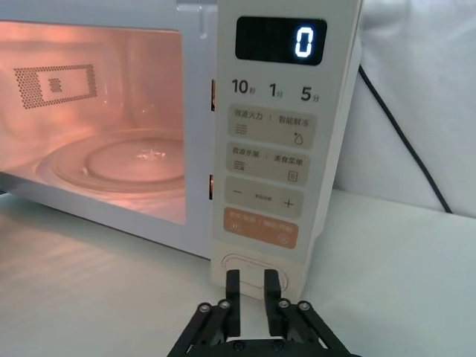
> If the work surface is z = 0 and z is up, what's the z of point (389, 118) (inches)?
about 5.2 inches
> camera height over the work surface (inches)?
about 8.5 inches
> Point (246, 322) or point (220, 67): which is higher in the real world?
point (220, 67)
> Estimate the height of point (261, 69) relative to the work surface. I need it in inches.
about 8.0 inches
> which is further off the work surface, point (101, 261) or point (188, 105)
point (188, 105)
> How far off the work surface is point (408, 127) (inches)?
about 4.8 inches
